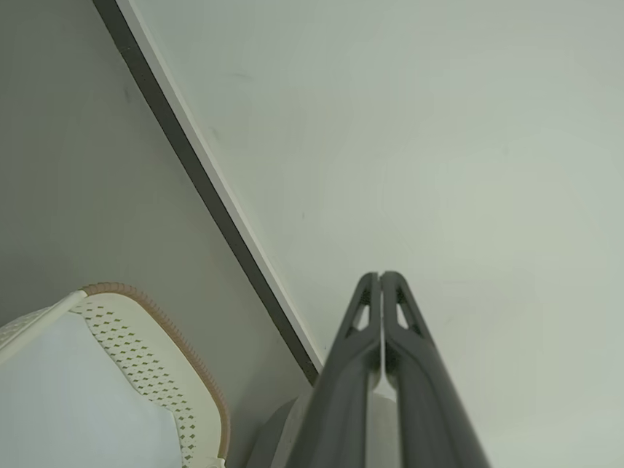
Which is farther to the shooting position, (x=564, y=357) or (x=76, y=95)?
(x=564, y=357)

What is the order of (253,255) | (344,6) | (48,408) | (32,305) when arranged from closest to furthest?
(48,408) → (32,305) → (344,6) → (253,255)

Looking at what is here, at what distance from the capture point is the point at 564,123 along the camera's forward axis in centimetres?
55.1

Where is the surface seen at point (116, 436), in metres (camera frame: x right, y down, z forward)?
(-0.245, 0.256, 0.471)

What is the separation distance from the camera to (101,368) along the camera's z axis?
0.485 m

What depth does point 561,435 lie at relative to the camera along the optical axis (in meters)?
0.892

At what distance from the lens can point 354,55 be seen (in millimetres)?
599

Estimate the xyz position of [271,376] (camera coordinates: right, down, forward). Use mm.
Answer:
(-98, 350, 880)

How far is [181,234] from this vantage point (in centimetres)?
73.7

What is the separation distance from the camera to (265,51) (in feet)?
2.087

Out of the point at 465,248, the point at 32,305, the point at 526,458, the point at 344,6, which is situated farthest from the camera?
the point at 526,458

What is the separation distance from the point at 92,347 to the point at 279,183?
419 millimetres

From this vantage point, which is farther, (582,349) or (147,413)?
(582,349)

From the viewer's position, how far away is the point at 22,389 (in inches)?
15.71

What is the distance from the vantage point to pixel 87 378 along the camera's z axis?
1.521 ft

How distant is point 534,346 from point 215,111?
0.870 meters

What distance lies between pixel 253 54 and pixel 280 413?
695 mm

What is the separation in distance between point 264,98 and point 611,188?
2.152ft

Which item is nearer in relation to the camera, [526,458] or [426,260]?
[426,260]

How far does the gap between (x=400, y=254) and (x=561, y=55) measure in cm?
45.3

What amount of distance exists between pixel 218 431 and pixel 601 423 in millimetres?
1024

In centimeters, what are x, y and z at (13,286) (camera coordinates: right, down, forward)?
(-35.2, 6.3, 46.9)

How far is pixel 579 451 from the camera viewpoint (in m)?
0.908
